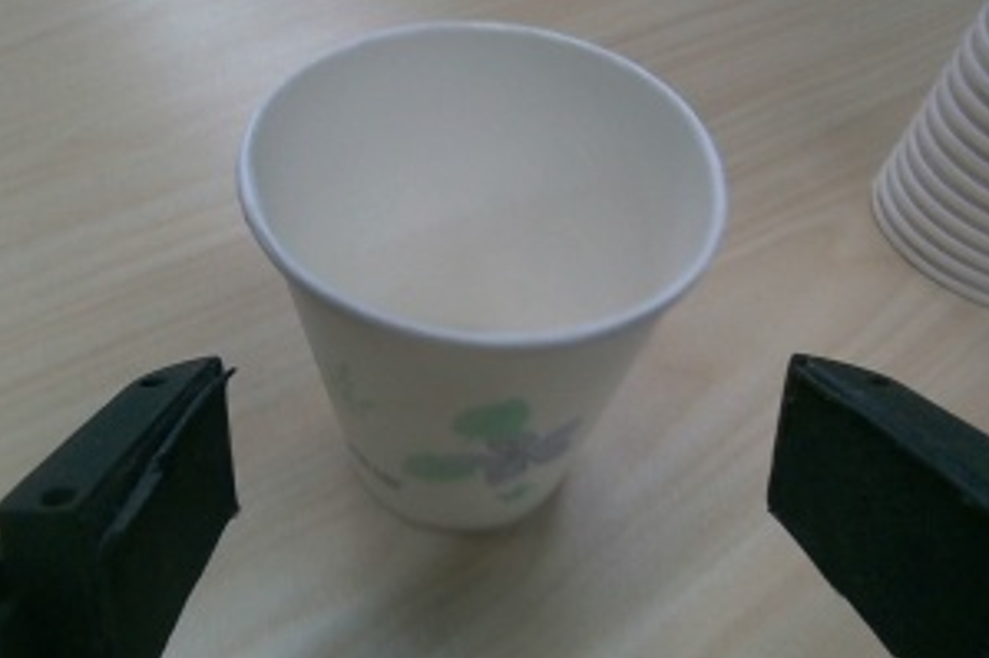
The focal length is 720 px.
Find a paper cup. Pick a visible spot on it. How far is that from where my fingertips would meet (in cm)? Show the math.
Where the fingertips would meet: pixel (491, 398), depth ≈ 11.4 cm
Paper cup: pixel (484, 193), depth ≈ 14.8 cm
Ahead = object depth - fingertip depth = 14.8 - 11.4 = 3.4 cm
Right of the fingertips ≈ 0.1 cm
Down from the fingertips ≈ -4.0 cm
Total distance = sqrt(ahead^2 + right^2 + down^2) = sqrt(3.4^2 + 0.1^2 + (-4.0)^2) = 5.3 cm
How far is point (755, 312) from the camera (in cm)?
19.5
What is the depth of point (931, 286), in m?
0.202
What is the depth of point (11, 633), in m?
0.062
